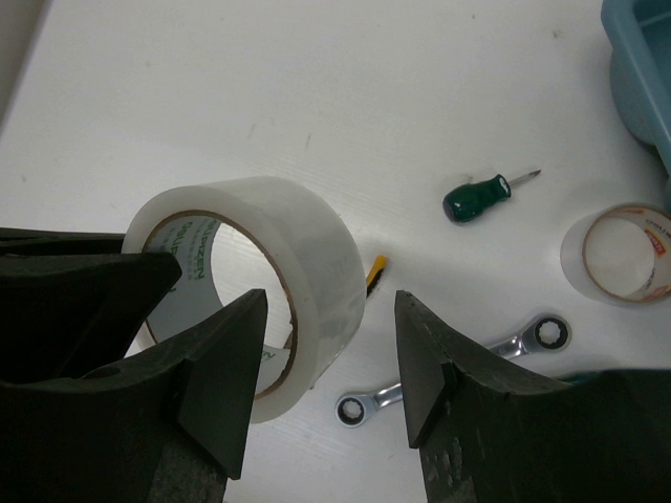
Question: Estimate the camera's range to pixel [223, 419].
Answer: approximately 100 mm

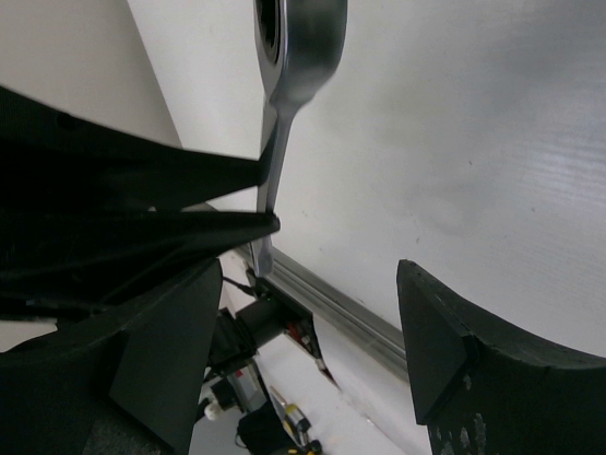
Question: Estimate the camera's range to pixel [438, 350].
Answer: approximately 94 mm

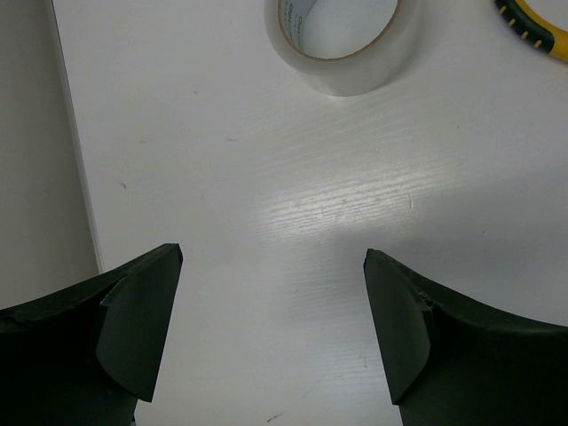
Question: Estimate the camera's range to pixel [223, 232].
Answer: approximately 299 mm

